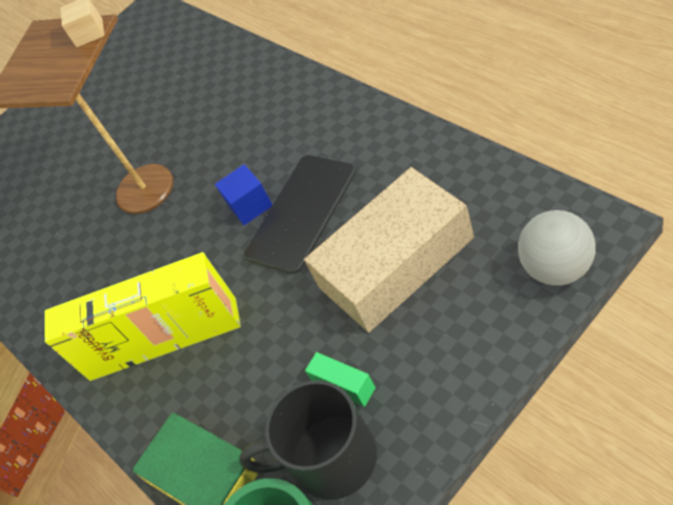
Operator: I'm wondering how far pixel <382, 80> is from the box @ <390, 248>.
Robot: Close to 163.6 cm.
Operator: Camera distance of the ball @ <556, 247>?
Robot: I'd say 76.0 cm.
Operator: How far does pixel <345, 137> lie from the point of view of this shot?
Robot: Roughly 100.9 cm.
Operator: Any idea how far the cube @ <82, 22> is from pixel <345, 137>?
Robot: Around 33.1 cm.
